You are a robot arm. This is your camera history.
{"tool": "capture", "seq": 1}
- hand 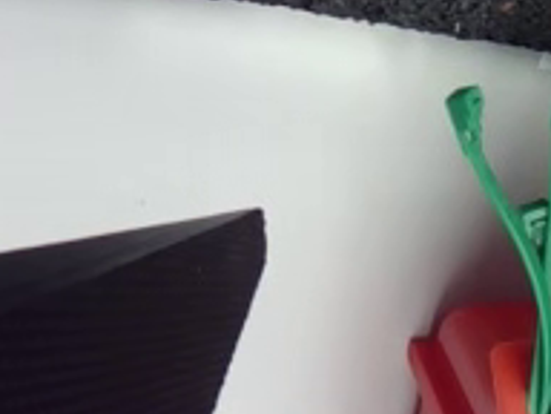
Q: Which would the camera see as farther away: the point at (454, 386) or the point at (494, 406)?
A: point at (454, 386)
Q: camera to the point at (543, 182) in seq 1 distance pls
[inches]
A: 8.4
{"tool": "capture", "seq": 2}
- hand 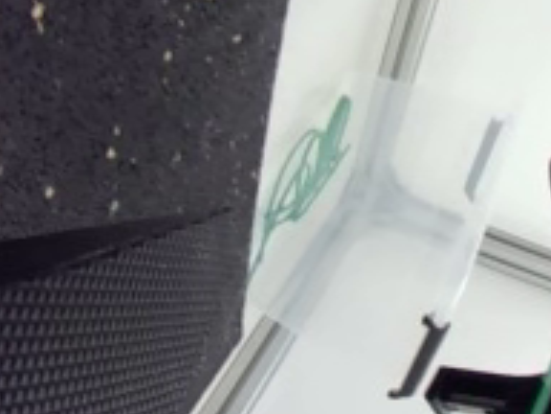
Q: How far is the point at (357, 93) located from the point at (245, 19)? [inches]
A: 12.7
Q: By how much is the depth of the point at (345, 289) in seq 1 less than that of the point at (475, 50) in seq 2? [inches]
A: 20.5
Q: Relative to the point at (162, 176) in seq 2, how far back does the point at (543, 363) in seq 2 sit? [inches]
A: 18.0
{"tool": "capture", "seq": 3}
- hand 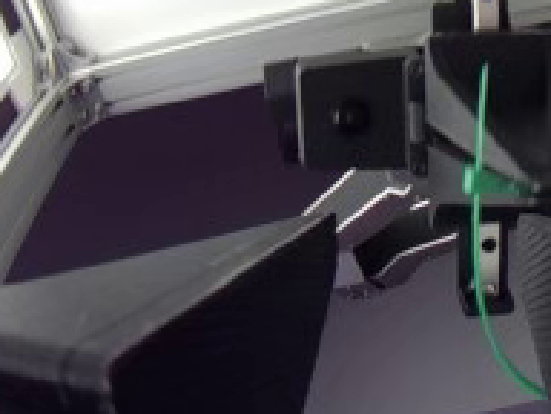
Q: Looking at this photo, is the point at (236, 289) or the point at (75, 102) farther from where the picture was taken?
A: point at (75, 102)
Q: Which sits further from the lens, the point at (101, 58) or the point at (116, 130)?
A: point at (116, 130)
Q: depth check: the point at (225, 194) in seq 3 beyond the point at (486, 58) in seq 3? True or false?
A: True
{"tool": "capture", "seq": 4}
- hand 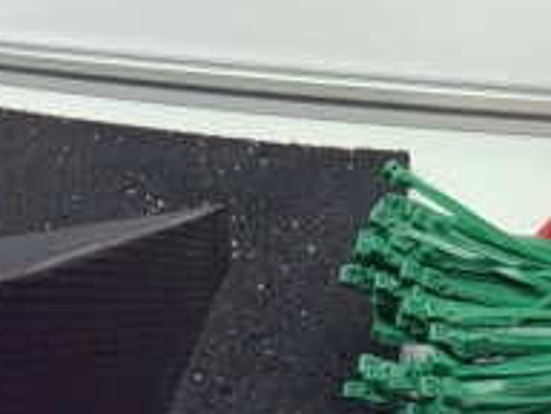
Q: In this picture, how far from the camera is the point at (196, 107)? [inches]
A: 25.1
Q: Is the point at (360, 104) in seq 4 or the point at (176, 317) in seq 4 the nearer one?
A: point at (176, 317) in seq 4
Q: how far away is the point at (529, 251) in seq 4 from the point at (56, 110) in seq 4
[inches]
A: 19.4
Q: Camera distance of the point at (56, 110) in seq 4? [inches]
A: 24.6
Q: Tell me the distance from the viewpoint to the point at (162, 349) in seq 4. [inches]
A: 3.7
